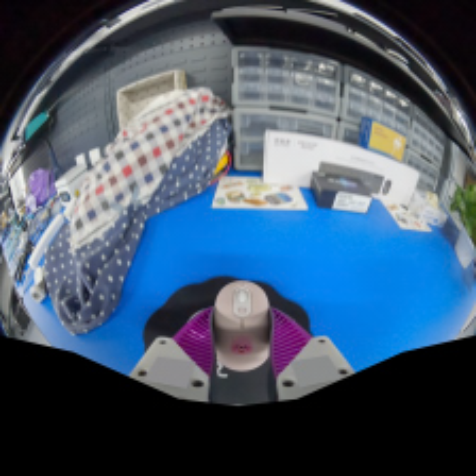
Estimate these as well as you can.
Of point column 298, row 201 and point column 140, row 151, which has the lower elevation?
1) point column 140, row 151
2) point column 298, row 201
2
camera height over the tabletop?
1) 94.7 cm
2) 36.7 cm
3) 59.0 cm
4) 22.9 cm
4
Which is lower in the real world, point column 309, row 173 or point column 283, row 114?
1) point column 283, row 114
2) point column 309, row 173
2
